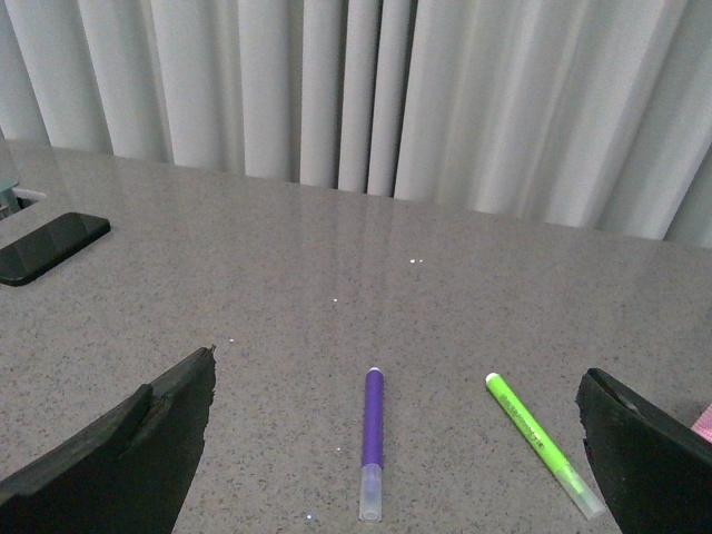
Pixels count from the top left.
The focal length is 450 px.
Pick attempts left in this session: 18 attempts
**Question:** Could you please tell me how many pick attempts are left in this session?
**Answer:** 18 attempts

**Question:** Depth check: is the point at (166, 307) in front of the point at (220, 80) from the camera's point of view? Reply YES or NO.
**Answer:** YES.

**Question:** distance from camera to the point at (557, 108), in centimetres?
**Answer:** 64.5 centimetres.

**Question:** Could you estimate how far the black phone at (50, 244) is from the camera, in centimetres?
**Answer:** 54.2 centimetres.

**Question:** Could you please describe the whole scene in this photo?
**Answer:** A purple pen and a bright green pen lie on a speckled grey-brown surface, between two dark gripper fingers. A flat black object with rounded corners rests on the left side, and small parts of other objects show at the left and right edges. Pale grey pleated curtains hang across the background.

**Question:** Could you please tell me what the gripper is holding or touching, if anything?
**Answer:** The gripper does not appear to be holding or touching anything.

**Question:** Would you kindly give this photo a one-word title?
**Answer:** Pens

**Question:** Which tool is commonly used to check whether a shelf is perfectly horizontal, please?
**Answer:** A spirit level

